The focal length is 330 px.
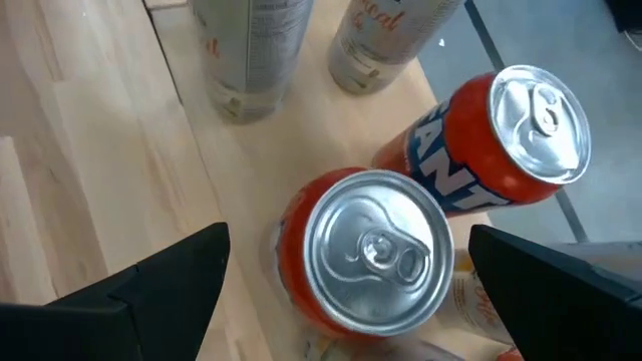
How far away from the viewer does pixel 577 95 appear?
180.2 centimetres

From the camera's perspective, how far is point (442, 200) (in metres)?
0.172

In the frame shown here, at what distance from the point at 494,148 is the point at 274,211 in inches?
5.57

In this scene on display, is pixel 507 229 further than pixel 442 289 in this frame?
Yes

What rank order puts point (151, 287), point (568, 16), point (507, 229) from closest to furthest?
point (151, 287)
point (507, 229)
point (568, 16)

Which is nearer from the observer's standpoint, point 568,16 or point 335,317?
point 335,317

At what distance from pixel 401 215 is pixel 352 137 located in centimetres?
14.3

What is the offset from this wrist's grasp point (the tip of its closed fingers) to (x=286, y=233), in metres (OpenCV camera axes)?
(-0.025, 0.000, 0.002)

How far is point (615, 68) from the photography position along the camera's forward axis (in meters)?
1.942

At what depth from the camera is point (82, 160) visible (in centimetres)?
32.8

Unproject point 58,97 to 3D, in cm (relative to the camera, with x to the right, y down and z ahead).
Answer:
(-28.1, -8.6, 33.4)

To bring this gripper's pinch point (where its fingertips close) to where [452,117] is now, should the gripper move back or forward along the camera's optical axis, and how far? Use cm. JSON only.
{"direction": "forward", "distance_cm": 3.8}

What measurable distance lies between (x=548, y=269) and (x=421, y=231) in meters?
0.043

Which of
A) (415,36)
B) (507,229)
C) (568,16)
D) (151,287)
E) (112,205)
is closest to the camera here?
(151,287)

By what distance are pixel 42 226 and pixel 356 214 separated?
347 millimetres

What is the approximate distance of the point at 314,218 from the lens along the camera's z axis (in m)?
0.104

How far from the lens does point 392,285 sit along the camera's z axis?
0.106 metres

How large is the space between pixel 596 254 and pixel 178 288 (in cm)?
15.8

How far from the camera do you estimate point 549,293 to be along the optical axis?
0.074 meters

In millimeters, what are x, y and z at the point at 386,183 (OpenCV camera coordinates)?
(21, 1, 114)

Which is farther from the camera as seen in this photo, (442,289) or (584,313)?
(442,289)

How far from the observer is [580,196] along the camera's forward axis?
1.641 metres

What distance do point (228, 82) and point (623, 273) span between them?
193 mm

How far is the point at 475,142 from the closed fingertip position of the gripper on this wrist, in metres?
0.069

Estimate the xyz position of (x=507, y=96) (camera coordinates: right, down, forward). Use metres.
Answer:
(0.075, -0.035, 0.135)

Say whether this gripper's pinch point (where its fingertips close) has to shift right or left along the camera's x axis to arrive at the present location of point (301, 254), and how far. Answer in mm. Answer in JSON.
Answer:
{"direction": "left", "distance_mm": 19}

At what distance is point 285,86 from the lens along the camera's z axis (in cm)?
20.5
